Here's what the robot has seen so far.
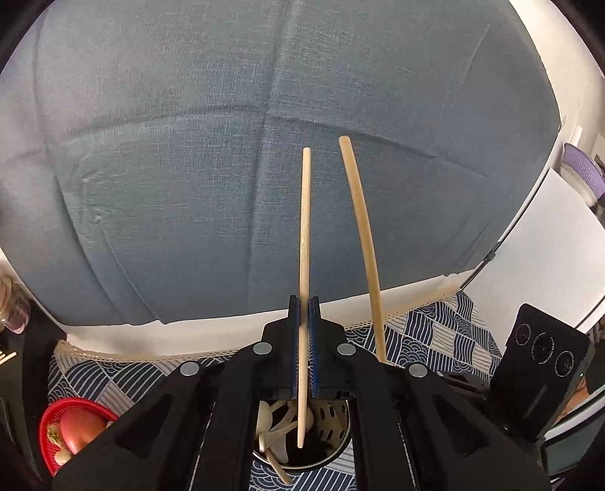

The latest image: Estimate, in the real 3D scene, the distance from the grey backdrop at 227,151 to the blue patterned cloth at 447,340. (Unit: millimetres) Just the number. 551
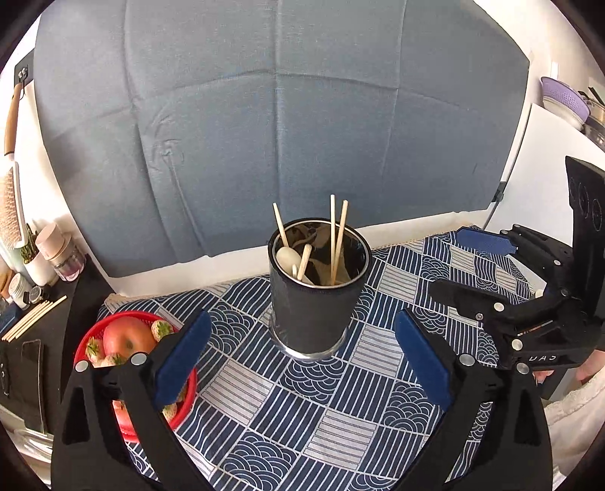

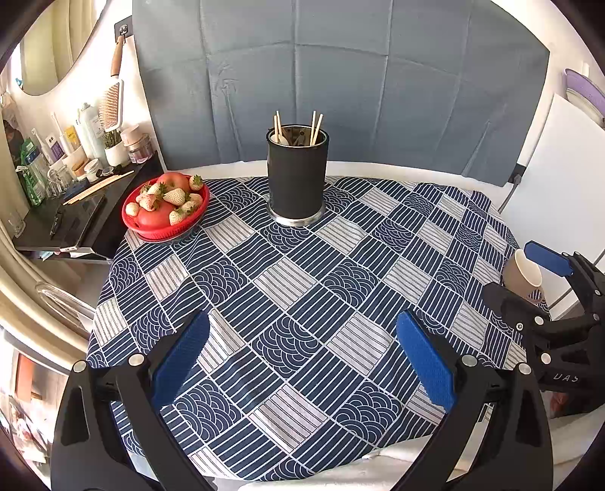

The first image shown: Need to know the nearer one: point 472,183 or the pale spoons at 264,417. pale spoons at 264,417
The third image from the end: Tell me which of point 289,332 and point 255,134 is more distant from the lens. point 255,134
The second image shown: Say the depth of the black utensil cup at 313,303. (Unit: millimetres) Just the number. 207
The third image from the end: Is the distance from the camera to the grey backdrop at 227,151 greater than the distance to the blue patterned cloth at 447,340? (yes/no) no
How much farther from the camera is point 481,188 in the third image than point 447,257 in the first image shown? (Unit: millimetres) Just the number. 133
